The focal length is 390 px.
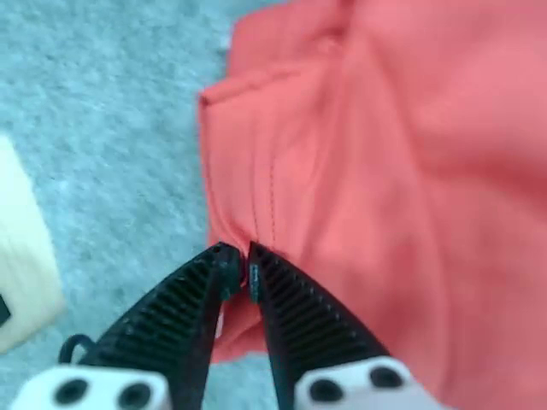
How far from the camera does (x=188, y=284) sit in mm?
107

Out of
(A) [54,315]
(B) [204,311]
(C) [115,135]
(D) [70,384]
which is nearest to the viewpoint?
(D) [70,384]

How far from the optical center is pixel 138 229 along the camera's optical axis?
145 millimetres

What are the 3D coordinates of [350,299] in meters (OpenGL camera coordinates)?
(0.031, -0.037, -0.147)

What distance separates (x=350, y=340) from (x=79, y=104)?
0.107m

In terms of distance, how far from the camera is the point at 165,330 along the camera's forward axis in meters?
0.092

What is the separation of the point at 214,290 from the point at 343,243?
0.054 metres

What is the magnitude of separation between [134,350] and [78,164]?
0.075 meters

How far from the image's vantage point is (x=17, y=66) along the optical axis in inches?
4.69

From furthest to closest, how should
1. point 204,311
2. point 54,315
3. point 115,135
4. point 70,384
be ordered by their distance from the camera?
point 54,315 > point 115,135 > point 204,311 > point 70,384

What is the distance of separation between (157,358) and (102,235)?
0.250 ft

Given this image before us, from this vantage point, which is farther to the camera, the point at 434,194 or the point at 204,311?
the point at 434,194

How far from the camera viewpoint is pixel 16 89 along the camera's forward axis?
4.82 inches

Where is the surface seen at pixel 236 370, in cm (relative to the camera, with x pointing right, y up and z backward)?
(-1.5, -7.8, -17.9)

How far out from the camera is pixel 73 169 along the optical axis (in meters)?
0.135

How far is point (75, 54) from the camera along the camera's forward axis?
11.7 centimetres

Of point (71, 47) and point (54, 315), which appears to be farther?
point (54, 315)

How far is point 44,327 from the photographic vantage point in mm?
172

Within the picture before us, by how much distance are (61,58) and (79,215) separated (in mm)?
56

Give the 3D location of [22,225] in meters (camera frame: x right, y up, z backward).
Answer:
(-0.092, -0.009, -0.146)

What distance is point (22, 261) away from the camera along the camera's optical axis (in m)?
0.154

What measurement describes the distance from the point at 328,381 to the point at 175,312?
0.041 metres
